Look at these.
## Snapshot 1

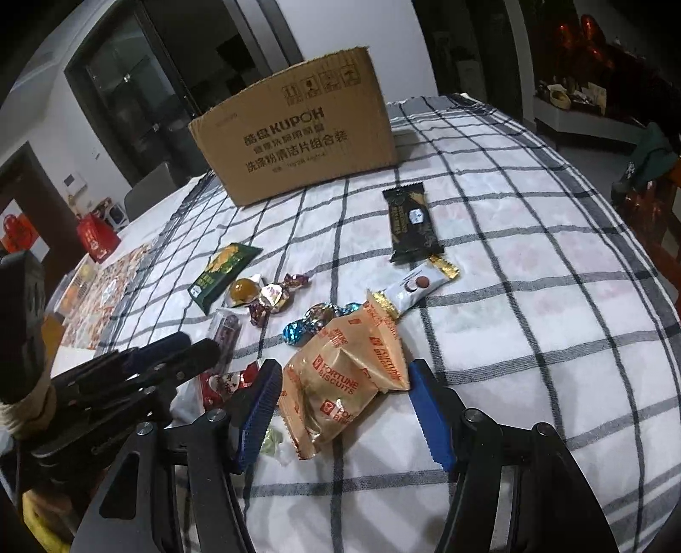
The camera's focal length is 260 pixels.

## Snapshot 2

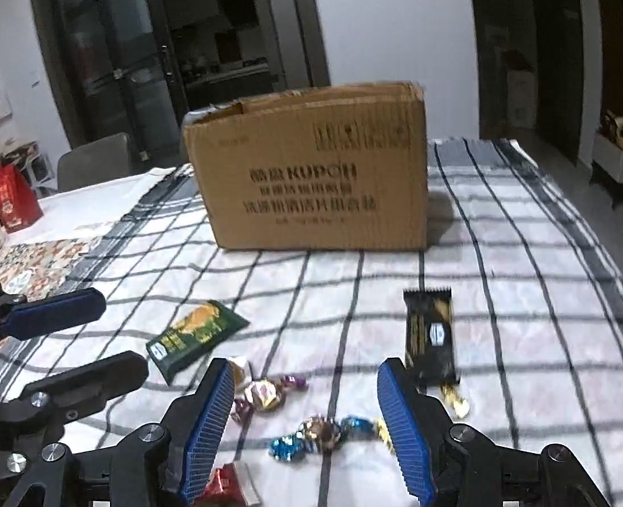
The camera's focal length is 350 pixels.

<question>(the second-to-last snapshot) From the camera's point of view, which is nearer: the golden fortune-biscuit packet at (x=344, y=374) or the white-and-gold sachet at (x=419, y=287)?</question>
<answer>the golden fortune-biscuit packet</answer>
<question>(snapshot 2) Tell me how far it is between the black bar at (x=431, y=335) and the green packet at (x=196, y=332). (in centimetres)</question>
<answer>19.3 centimeters</answer>
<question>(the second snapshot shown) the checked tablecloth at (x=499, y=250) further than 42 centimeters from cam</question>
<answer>no</answer>
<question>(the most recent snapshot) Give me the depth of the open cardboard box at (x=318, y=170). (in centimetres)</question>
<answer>31.3 centimeters</answer>
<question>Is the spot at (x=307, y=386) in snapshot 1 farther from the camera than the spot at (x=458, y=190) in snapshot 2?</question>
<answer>no</answer>
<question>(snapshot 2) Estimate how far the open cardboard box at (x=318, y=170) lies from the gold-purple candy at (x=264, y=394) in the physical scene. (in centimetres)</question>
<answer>19.7 centimeters</answer>
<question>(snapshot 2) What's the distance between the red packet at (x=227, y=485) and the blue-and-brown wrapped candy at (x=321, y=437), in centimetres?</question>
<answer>6.4 centimeters</answer>
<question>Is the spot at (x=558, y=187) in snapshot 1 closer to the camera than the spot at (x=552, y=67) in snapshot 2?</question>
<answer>yes</answer>
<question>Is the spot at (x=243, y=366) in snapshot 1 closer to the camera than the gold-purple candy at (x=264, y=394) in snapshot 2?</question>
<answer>yes</answer>
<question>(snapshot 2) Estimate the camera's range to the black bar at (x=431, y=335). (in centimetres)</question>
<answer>24.3 centimeters</answer>
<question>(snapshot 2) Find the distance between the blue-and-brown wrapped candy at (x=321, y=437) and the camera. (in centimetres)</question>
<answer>18.7 centimeters</answer>
